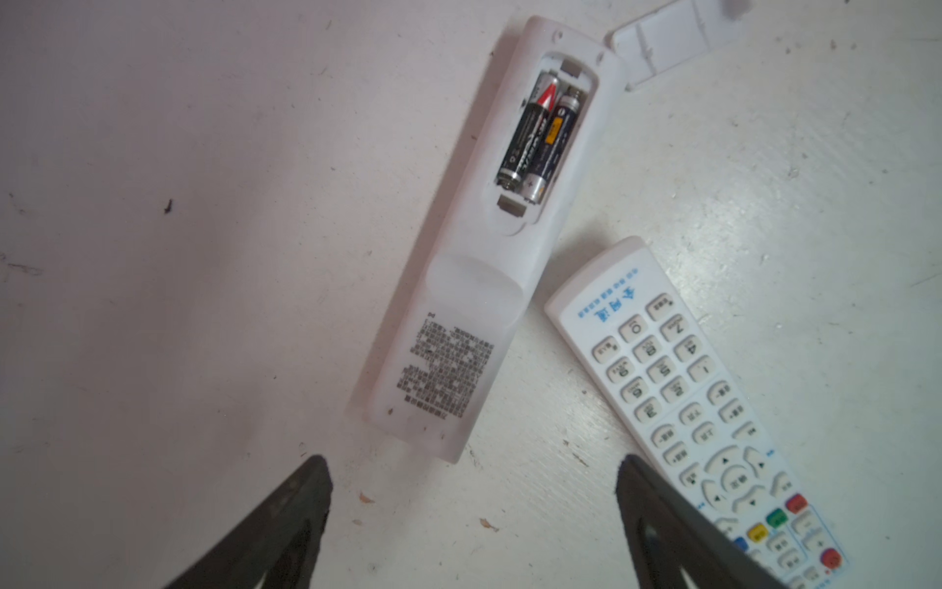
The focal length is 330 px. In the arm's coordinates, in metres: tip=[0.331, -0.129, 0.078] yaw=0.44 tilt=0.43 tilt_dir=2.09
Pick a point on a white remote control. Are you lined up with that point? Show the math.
White remote control: pixel (619, 313)
Going straight down, the gripper lands at: (474, 406)
Gap right in the picture: about 0.062 m
Gap up in the picture: about 0.039 m
Picture right, in the arm's axes = (cos(yaw), sin(yaw)) = (cos(0.44), sin(0.44)) = (0.905, 0.426)
Picture up, in the arm's axes = (-sin(yaw), cos(yaw)) = (-0.426, 0.905)
Move = gap right * picture right + gap up * picture up = 0.062 * (0.905, 0.426) + 0.039 * (-0.426, 0.905) = (0.039, 0.062) m
Target = tip + move = (0.331, -0.129) + (0.039, 0.062) = (0.370, -0.067) m
Distance to move = sqrt(0.039^2 + 0.062^2) = 0.073 m
Lined up (within 0.02 m)? 0.073 >= 0.02, so no
